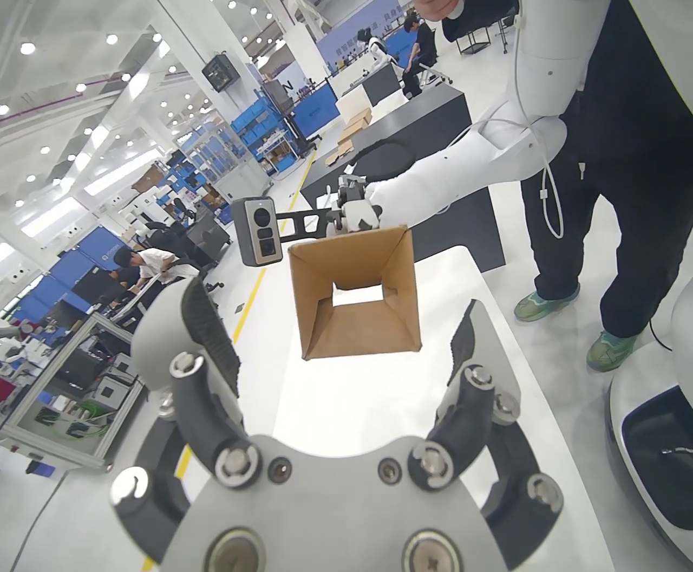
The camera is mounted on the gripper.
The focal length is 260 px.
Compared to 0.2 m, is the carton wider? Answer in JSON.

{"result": false}

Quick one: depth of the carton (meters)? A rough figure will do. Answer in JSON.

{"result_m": 0.18}

